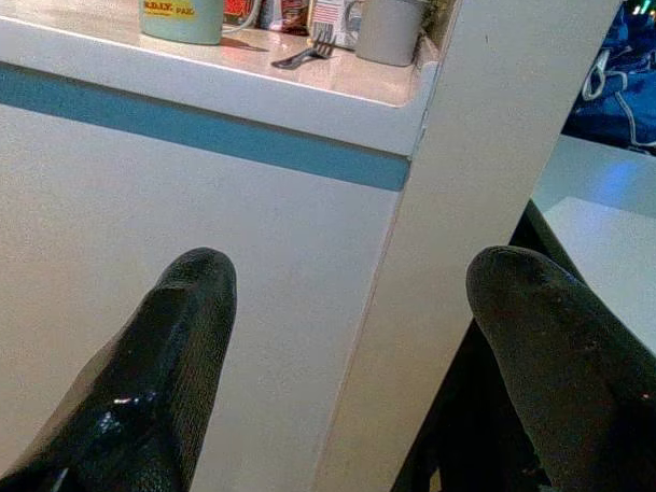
Find the distance between pixel (365, 121) and the camera. Reply in plain English.
33.0 centimetres or so.
Find the distance between pixel (641, 115) and the camera. Reply in plain English.
88.9 centimetres or so.
Find the distance between pixel (582, 57) and the camera. Reply in plain English.
28.1 centimetres or so.
Find the distance between pixel (367, 339) and the camera. Reply in plain English.
44.1 centimetres or so.
Find the distance between pixel (103, 225) and the camera. Reply in plain English.
44.7 centimetres or so.
Find the distance between pixel (78, 153) and the camera. Reply in plain English.
41.1 centimetres or so.
